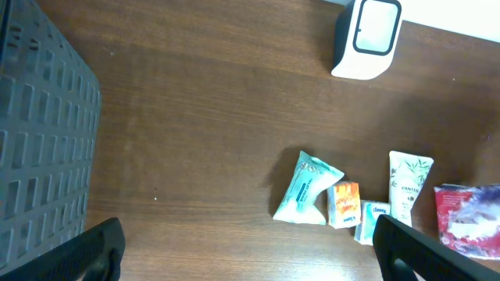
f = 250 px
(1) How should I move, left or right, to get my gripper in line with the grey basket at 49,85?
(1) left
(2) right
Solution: 1
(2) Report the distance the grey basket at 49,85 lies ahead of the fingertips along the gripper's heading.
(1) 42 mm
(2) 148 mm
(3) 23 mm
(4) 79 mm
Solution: 2
